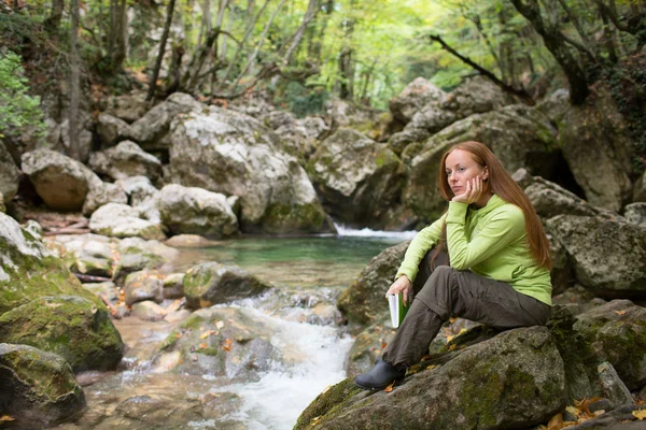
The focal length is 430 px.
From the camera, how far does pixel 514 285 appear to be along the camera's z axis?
2469 mm

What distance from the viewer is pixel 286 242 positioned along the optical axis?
1176 cm

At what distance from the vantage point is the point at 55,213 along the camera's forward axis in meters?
11.1

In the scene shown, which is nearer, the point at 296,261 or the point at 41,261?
the point at 41,261

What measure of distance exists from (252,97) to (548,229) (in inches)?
630

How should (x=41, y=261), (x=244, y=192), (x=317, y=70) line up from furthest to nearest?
(x=317, y=70) > (x=244, y=192) > (x=41, y=261)

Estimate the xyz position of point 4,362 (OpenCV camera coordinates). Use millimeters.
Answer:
(-2353, 1095, 3180)

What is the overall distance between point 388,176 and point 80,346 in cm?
1112

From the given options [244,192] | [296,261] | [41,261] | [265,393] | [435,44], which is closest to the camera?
[265,393]

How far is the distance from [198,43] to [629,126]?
12880mm

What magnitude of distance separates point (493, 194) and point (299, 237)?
408 inches

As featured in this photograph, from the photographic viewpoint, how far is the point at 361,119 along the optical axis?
18.6 metres

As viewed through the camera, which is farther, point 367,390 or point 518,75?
point 518,75

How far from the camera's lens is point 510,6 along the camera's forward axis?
44.7ft

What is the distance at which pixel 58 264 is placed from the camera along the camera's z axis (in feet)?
17.0

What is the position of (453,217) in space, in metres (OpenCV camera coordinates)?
(0.77, 0.02, 2.53)

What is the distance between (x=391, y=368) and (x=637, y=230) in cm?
394

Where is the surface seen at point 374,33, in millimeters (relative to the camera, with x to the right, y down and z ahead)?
(2206, -7827, 18547)

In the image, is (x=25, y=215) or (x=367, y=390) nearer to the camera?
(x=367, y=390)

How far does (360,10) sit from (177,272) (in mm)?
14252

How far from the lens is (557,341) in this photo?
8.67ft

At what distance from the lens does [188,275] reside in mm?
6426

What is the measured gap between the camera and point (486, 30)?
1351 centimetres
